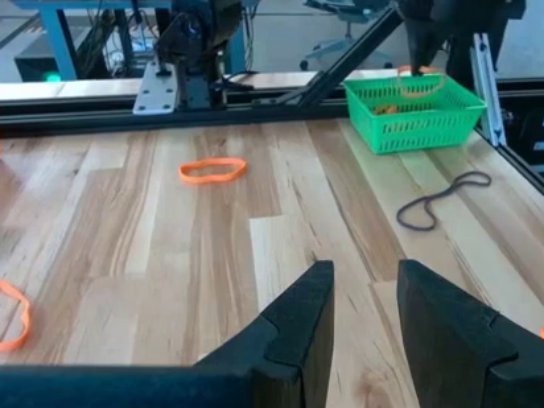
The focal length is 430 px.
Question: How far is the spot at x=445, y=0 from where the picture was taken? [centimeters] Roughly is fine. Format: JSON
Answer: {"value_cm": 40}

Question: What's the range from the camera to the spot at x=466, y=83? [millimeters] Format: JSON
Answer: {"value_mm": 568}

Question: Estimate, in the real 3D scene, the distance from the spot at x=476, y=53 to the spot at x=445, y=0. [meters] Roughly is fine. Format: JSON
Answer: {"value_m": 0.17}

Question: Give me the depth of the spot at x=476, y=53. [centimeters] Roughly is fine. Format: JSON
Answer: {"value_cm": 54}

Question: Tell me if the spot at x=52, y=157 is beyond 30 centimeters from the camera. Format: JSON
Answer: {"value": true}

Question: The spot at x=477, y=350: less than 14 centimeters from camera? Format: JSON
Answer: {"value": true}

